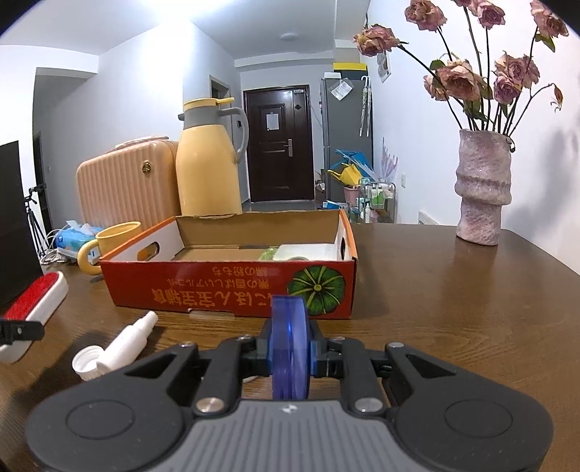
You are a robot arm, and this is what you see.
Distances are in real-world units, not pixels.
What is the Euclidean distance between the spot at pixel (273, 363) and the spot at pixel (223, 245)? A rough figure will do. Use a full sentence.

The estimated distance from the spot at pixel (223, 245) to the spot at pixel (273, 363) is 44 centimeters.

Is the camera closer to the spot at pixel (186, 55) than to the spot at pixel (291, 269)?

no

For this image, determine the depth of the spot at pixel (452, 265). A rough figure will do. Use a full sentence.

The spot at pixel (452, 265) appears at a camera distance of 39 centimeters.

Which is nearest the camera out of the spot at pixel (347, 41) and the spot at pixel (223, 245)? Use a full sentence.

Comparing the spot at pixel (347, 41) and the spot at pixel (223, 245), the smaller distance from the camera belongs to the spot at pixel (223, 245).

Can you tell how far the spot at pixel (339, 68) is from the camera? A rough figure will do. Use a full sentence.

From the viewpoint of this photo, the spot at pixel (339, 68) is 254 centimeters away.

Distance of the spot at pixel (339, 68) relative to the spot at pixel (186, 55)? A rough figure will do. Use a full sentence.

The spot at pixel (186, 55) and the spot at pixel (339, 68) sit about 177 centimeters from each other.

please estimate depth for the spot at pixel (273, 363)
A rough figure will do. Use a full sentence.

The range from the camera to the spot at pixel (273, 363) is 10 centimeters.

